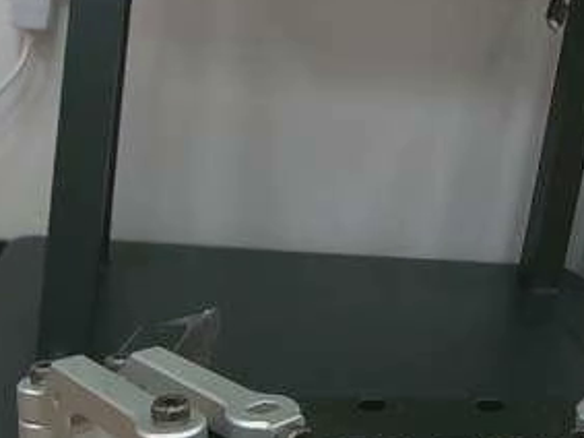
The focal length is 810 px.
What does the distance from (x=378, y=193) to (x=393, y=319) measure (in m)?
0.225

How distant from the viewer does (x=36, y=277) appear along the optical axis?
2.740 feet

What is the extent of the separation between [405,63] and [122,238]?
404 millimetres

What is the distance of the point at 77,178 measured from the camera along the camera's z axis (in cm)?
65.7

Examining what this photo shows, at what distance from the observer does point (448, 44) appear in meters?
0.973

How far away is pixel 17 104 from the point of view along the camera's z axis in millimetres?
942

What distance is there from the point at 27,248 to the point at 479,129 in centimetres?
55.3

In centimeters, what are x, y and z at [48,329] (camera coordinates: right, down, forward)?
(-19.1, 8.6, 67.0)

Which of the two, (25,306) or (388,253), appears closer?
(25,306)

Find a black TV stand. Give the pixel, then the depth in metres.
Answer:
(341, 323), 0.823 metres

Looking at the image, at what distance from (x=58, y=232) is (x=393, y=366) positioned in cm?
31.5

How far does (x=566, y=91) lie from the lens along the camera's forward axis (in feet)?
2.929

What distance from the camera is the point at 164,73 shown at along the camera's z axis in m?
0.952

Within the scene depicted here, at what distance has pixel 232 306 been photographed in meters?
0.826

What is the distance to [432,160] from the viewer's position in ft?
3.344

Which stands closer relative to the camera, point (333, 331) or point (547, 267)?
point (333, 331)

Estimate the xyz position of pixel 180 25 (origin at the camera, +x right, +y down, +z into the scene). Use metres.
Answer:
(-0.128, -0.225, 0.936)

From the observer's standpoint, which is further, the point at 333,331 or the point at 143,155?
the point at 143,155
